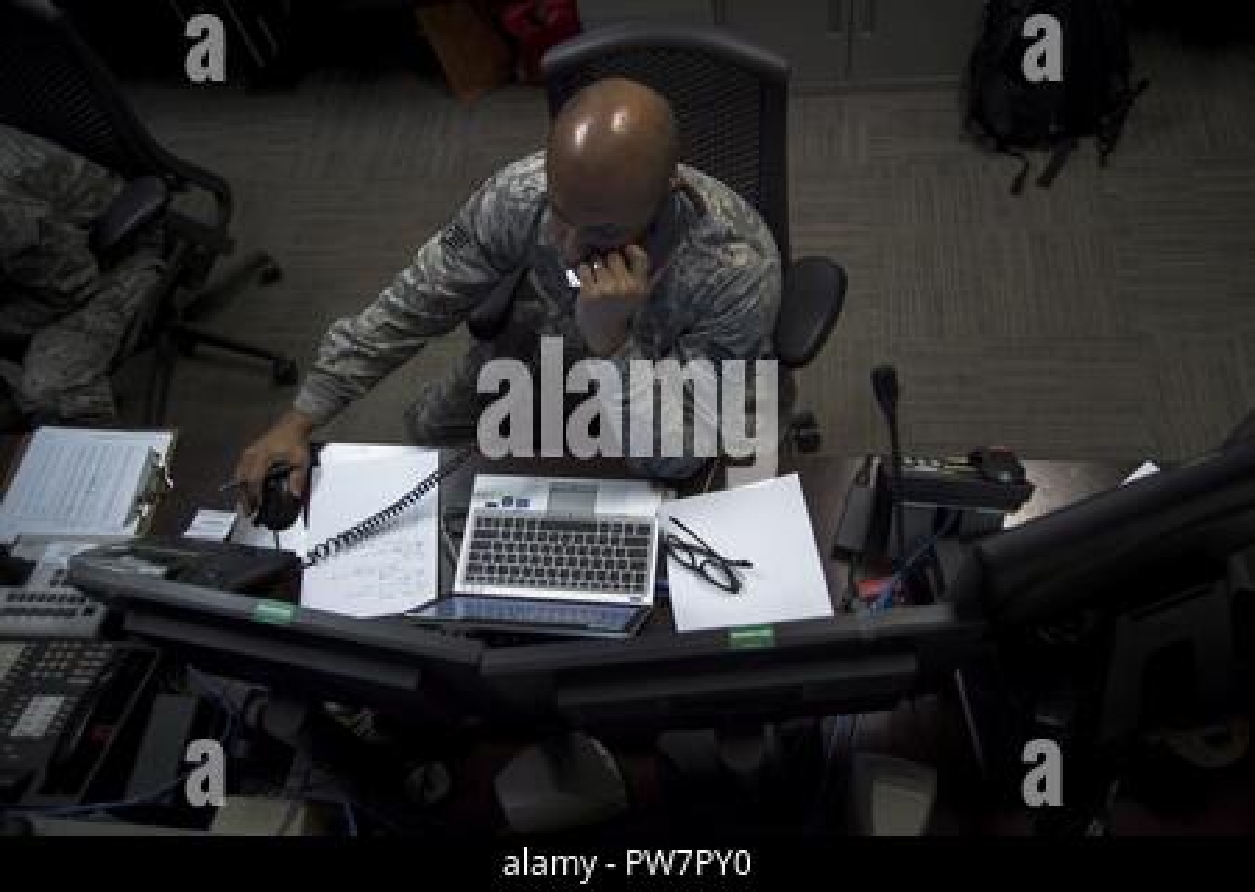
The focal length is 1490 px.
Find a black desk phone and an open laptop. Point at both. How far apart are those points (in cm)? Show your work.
Black desk phone: pixel (930, 500), depth ~ 199.5 cm
Open laptop: pixel (556, 558), depth ~ 217.2 cm
Difference across the image ~ 51.6 cm
Depth difference = 217.2 - 199.5 = 17.7 cm
Straight-line distance = sqrt(difference across the image**2 + depth difference**2) = sqrt(51.6**2 + 17.7**2) = 54.6 cm
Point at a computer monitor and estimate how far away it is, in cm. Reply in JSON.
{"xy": [734, 673], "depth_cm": 163.7}
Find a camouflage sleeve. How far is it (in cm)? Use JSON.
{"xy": [425, 294], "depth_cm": 243.1}
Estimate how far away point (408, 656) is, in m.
1.661
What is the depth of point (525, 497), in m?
2.247
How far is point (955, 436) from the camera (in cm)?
315.9
